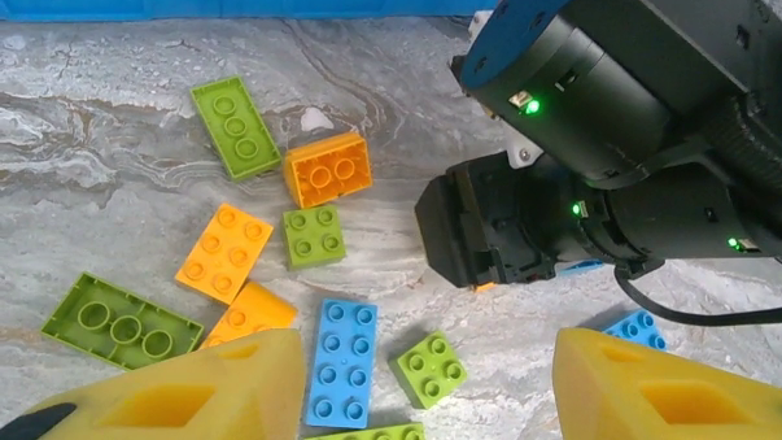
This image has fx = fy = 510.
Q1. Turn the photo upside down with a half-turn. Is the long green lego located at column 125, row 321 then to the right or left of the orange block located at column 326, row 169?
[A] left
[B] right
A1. B

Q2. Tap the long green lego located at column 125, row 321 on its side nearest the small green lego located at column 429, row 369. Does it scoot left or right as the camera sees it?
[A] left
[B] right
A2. A

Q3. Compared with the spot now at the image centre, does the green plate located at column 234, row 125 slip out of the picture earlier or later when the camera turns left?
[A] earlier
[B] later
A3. B

